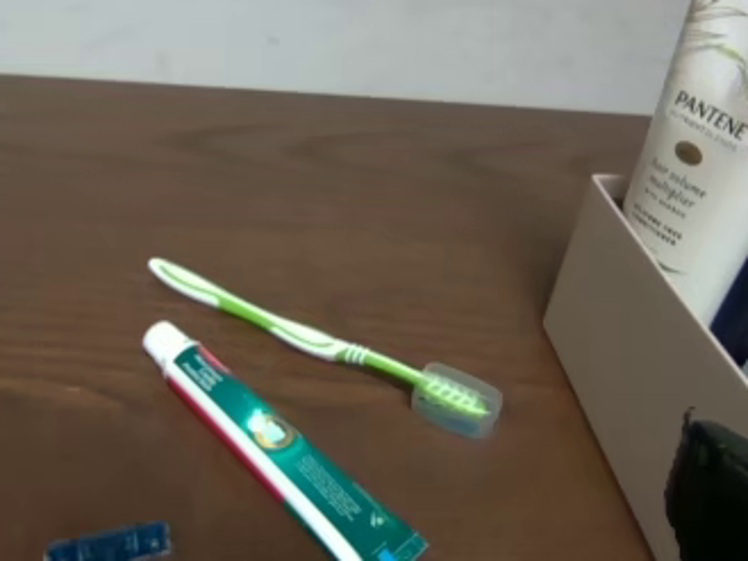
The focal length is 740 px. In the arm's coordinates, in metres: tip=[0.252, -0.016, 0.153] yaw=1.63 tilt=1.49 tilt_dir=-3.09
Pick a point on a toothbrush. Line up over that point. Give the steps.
Toothbrush: at (467, 409)
Where the gripper would land: below the picture
Error right in the picture ~ 0.090 m
Error up in the picture ~ 0.160 m
Picture right, in the arm's axes = (cos(yaw), sin(yaw)) = (cos(1.63), sin(1.63)) = (-0.059, 0.998)
Picture up, in the arm's axes = (-sin(yaw), cos(yaw)) = (-0.998, -0.059)
Move = error right * picture right + error up * picture up = 0.090 * (-0.059, 0.998) + 0.160 * (-0.998, -0.059) = (-0.165, 0.080) m
New position = tip + move = (0.252, -0.016) + (-0.165, 0.080) = (0.087, 0.064) m
Distance to move = sqrt((-0.165)**2 + 0.080**2) = 0.183 m
Lined up to begin with (within 0.02 m)? 0.183 >= 0.02, so no
